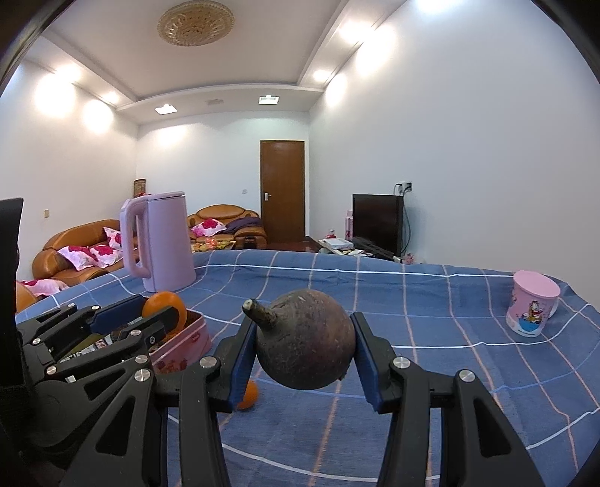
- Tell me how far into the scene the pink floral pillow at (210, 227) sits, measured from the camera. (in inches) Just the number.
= 131.1
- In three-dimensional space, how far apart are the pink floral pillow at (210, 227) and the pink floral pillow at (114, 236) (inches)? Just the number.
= 59.5
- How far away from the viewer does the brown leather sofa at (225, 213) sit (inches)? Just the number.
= 146.3
